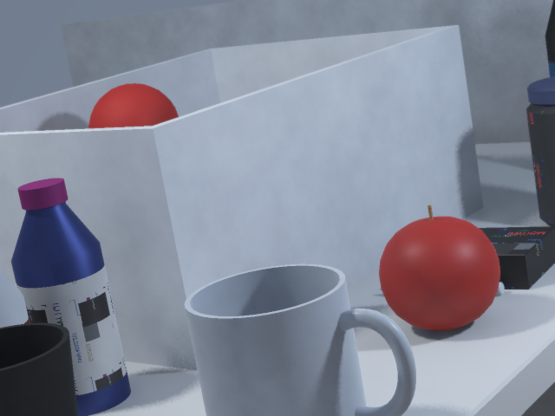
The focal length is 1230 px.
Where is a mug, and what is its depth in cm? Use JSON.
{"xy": [289, 345], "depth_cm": 63.0}
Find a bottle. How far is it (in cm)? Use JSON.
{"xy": [70, 292], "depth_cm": 77.7}
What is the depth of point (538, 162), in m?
1.021
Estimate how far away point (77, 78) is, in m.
1.801
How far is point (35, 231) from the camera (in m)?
0.778
